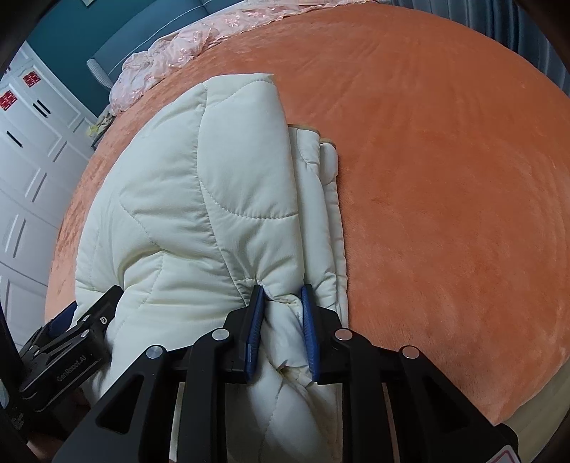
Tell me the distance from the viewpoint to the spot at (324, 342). 7.7 cm.
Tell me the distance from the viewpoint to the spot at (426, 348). 9.7 cm.
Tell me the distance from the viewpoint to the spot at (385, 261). 12.7 cm.
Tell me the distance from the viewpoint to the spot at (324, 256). 11.9 cm.
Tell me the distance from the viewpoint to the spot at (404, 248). 12.6 cm.
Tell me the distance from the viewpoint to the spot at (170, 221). 10.7 cm.
